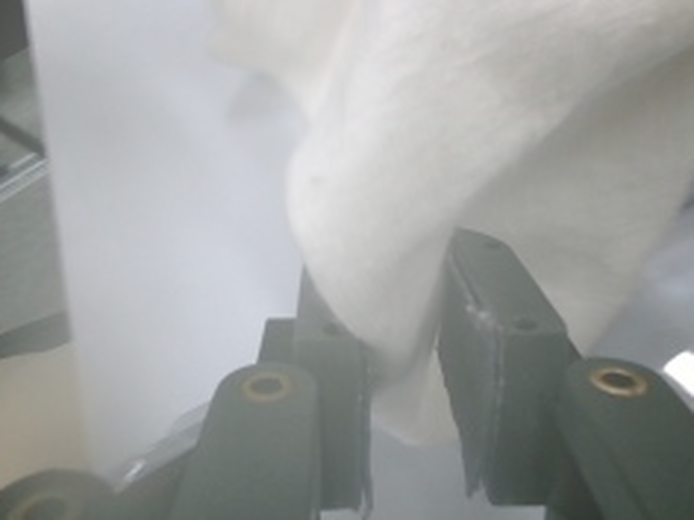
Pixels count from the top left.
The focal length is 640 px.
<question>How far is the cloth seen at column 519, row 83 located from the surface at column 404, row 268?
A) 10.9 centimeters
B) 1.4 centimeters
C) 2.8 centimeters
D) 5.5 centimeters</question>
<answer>C) 2.8 centimeters</answer>
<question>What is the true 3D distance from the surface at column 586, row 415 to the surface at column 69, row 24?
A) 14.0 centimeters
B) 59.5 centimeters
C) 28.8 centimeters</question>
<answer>C) 28.8 centimeters</answer>
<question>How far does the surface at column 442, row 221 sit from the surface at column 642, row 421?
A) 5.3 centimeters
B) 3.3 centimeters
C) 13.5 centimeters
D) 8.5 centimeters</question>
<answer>B) 3.3 centimeters</answer>
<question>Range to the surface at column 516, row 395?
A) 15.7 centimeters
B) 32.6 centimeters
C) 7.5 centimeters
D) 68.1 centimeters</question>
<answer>C) 7.5 centimeters</answer>
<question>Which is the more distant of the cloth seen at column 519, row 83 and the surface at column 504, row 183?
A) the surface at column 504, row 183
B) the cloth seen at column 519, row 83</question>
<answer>A) the surface at column 504, row 183</answer>
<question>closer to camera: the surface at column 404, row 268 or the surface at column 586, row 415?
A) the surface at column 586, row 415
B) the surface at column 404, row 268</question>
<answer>A) the surface at column 586, row 415</answer>
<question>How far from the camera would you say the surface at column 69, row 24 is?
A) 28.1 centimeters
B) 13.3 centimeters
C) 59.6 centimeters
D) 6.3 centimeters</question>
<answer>A) 28.1 centimeters</answer>
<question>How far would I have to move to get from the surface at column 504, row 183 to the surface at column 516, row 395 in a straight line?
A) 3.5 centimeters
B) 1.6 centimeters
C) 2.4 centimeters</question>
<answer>A) 3.5 centimeters</answer>
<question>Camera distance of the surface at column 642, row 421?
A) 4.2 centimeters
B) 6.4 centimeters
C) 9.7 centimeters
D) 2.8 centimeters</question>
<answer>B) 6.4 centimeters</answer>
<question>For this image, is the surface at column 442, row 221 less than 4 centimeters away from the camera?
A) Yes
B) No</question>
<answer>B) No</answer>
